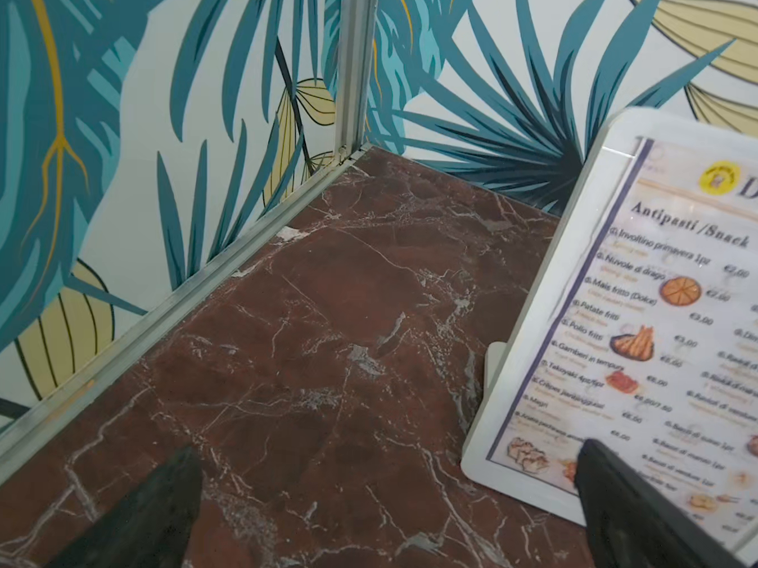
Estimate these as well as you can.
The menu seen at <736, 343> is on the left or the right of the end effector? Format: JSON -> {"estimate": "right"}
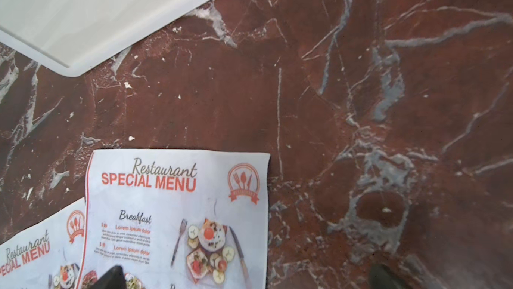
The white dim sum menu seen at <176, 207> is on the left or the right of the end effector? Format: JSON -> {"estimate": "left"}
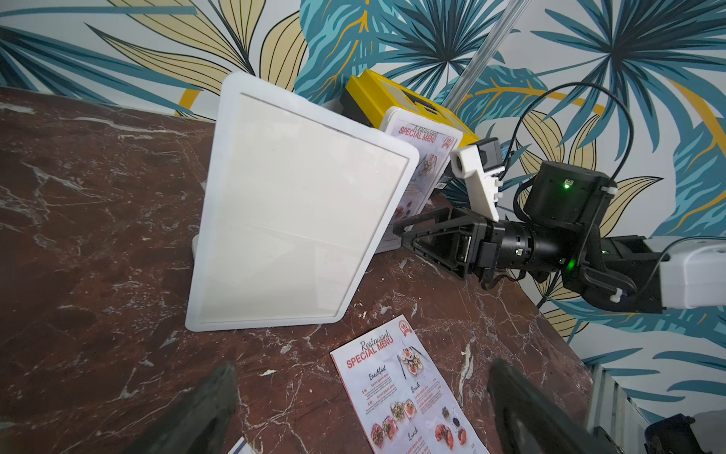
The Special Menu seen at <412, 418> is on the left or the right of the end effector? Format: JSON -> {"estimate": "right"}
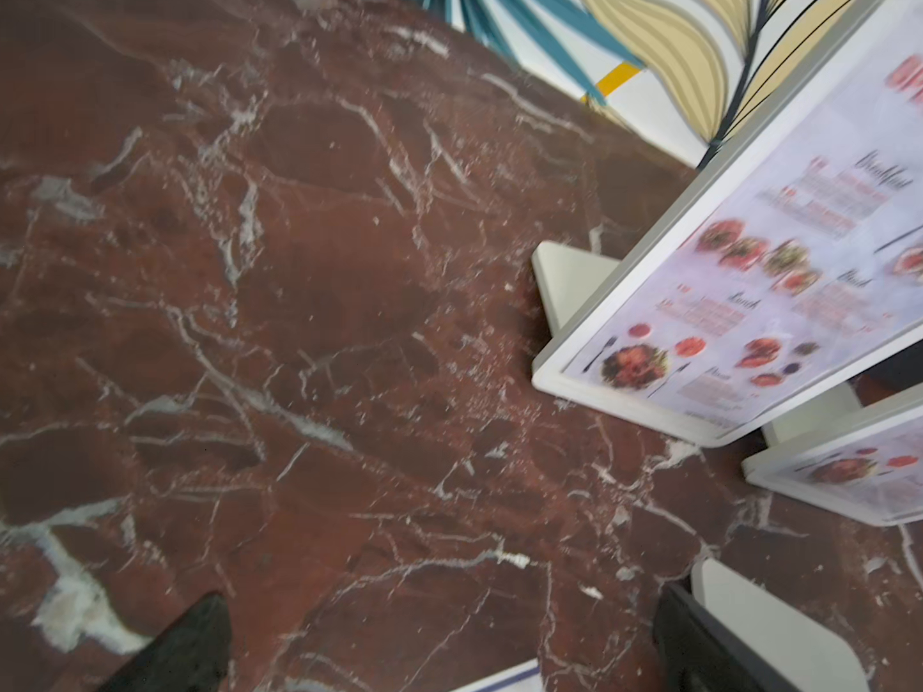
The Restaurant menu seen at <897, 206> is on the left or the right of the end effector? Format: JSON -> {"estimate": "right"}
